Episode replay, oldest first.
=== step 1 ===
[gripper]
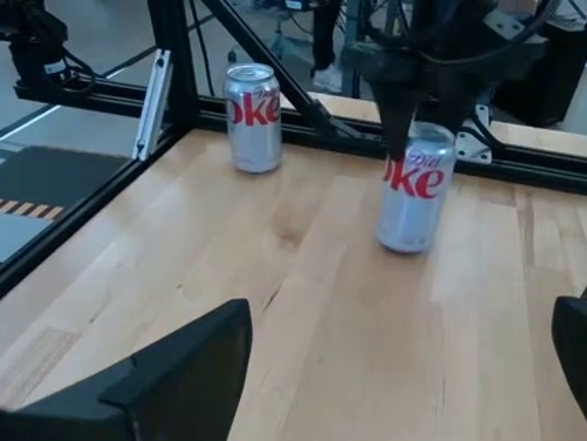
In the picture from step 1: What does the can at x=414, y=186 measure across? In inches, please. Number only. 2.5
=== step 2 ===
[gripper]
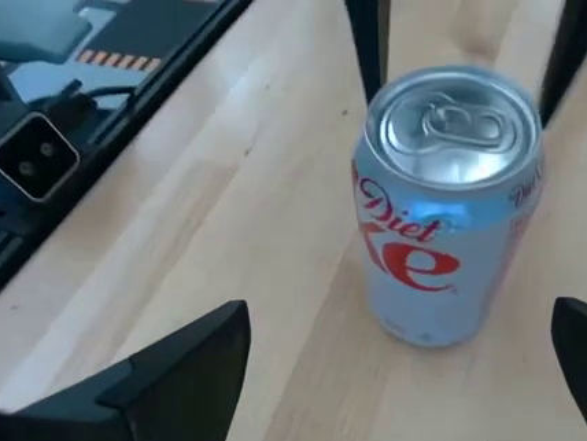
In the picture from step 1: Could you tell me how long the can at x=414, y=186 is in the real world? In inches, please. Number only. 5.1
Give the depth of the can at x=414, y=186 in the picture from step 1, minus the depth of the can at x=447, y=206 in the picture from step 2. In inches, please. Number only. 11.4
